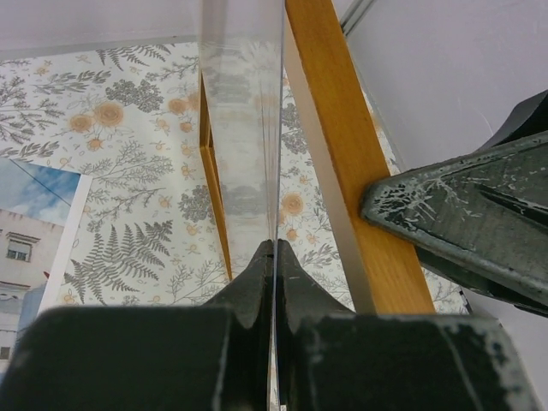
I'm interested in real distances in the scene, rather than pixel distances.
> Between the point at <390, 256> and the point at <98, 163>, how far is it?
about 49.1 centimetres
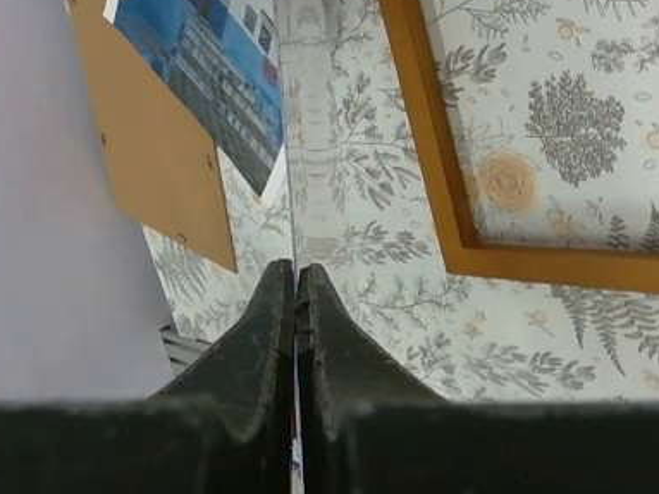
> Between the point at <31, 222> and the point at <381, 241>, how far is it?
about 55.7 centimetres
